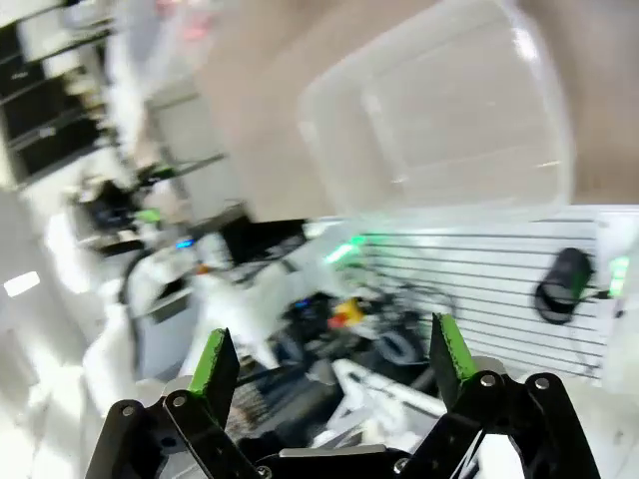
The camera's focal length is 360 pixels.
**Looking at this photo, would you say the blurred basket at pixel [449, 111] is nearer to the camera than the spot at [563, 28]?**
Nope.

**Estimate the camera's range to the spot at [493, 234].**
23.8 inches.

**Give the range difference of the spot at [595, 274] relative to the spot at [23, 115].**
-140.5 inches.

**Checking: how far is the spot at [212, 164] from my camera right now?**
127.6 inches.

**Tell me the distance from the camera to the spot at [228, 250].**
77.6 inches.

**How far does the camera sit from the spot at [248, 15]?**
24.0 inches.

